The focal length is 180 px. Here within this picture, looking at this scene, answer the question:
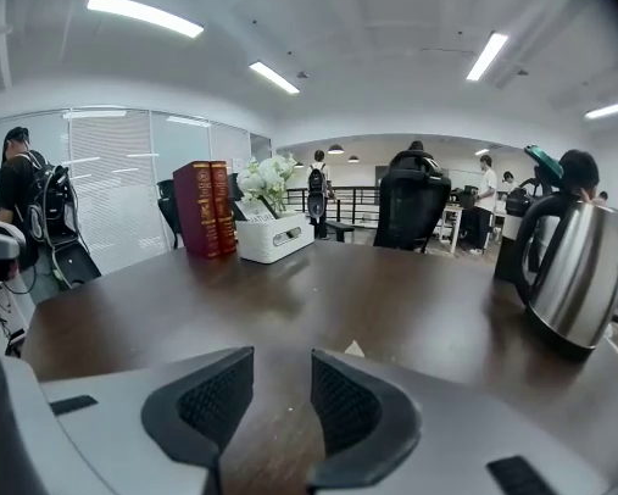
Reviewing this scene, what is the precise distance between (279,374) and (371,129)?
4.645 m

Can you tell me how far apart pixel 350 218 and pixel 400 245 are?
3.504m

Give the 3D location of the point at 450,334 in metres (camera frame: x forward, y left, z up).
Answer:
(0.208, -0.195, -0.113)

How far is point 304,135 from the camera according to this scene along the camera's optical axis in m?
4.203

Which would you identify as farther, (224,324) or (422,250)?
(422,250)

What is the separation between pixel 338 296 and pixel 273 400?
0.654ft

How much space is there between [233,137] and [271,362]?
4.197 meters

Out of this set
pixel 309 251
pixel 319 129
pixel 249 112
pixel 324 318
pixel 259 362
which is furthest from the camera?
pixel 319 129

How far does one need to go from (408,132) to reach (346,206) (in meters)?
2.145

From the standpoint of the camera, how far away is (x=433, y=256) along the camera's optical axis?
492mm

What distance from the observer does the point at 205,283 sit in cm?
34.5

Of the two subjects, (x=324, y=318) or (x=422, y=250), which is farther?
(x=422, y=250)

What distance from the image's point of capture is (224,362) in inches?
2.99

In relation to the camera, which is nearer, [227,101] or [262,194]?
[262,194]

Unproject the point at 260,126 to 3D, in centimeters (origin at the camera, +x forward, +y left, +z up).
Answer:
(390.9, 108.6, 292.4)

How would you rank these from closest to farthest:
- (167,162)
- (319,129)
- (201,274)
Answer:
(201,274), (167,162), (319,129)

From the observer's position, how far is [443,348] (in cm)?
18.8

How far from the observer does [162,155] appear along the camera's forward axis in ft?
6.785

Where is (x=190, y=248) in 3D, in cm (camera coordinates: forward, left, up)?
(53.4, 38.8, 0.3)

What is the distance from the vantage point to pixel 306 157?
4953 millimetres

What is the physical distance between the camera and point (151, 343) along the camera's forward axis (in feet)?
0.574

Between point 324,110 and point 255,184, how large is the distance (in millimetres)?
4549

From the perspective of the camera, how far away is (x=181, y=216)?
51.6cm
